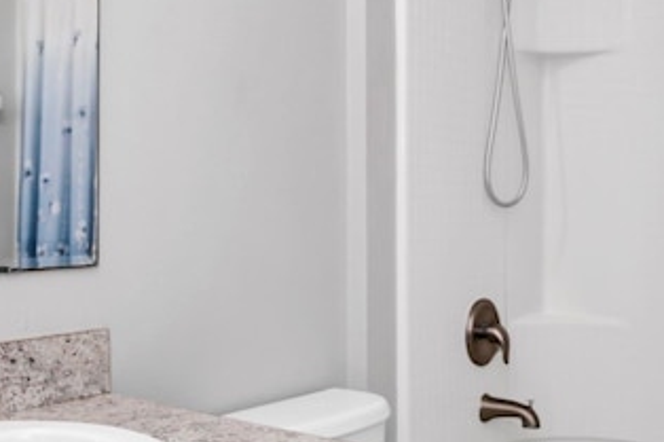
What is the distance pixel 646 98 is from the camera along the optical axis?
2.66 m

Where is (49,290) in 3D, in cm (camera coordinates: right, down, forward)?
(-45, 11, 146)

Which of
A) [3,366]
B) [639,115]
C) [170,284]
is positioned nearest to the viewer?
[3,366]

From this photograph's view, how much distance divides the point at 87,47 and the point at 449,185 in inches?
42.9

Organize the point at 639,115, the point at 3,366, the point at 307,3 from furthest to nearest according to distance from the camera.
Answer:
the point at 639,115 → the point at 307,3 → the point at 3,366

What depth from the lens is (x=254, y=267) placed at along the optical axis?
6.06 feet

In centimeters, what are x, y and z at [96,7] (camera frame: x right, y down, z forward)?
(-39, -35, 151)

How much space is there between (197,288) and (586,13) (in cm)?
160

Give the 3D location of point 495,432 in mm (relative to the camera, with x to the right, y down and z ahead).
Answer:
(444, 573, 2502)

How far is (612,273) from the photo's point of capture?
2.73 meters

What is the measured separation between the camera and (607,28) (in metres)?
2.69

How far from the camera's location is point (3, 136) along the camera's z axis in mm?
1400

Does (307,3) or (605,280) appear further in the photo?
(605,280)

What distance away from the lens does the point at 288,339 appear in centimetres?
193

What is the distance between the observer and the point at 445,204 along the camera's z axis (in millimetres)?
2298

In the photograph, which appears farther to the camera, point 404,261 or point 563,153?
point 563,153

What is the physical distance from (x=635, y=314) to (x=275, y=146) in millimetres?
1330

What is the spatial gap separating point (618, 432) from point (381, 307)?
97 centimetres

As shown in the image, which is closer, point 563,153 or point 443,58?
point 443,58

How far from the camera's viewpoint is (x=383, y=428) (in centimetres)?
187

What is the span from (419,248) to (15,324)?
1.05 meters

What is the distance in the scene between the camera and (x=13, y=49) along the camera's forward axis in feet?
4.63

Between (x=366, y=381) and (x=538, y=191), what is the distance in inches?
39.8
